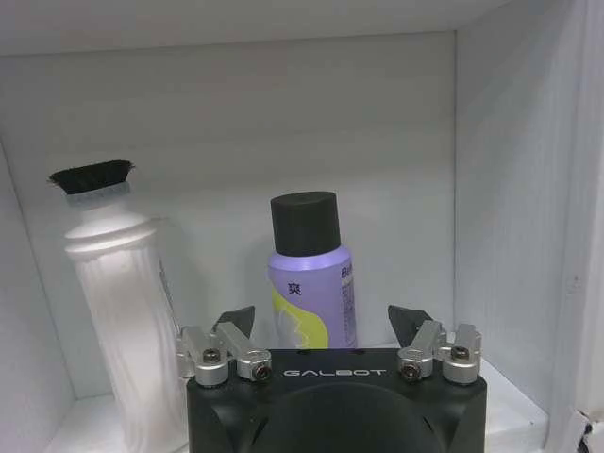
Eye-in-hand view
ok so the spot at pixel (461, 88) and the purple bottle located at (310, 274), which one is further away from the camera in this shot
the spot at pixel (461, 88)
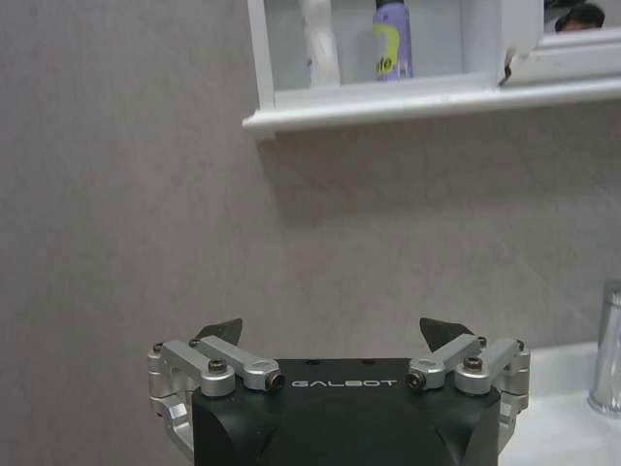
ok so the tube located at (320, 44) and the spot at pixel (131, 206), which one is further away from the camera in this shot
the spot at pixel (131, 206)
